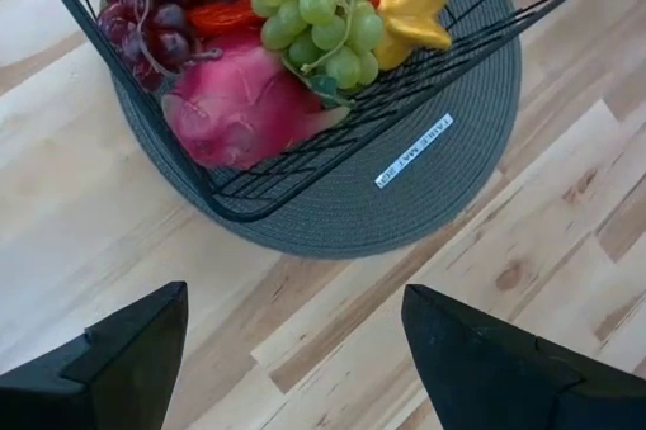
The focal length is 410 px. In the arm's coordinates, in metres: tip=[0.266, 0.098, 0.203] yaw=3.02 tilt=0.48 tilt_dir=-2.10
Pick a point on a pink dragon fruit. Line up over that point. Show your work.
Pink dragon fruit: pixel (240, 107)
Spot straight below the gripper: (225, 282)
Gap right in the picture ≈ 0.000 m
Gap up in the picture ≈ 0.106 m
Picture right, in the arm's axes = (cos(yaw), sin(yaw)) = (cos(3.02), sin(3.02)) = (-0.993, 0.121)
Picture up, in the arm's axes = (-sin(yaw), cos(yaw)) = (-0.121, -0.993)
Move = gap right × picture right + gap up × picture up = 0.000 × (-0.993, 0.121) + 0.106 × (-0.121, -0.993) = (-0.013, -0.105) m
Target = tip + move = (0.266, 0.098) + (-0.013, -0.105) = (0.253, -0.007) m
Length of the move = √((-0.013)² + (-0.105)²) = 0.106 m
Lined up to begin with (within 0.02 m)? 0.106 ≥ 0.02, so no
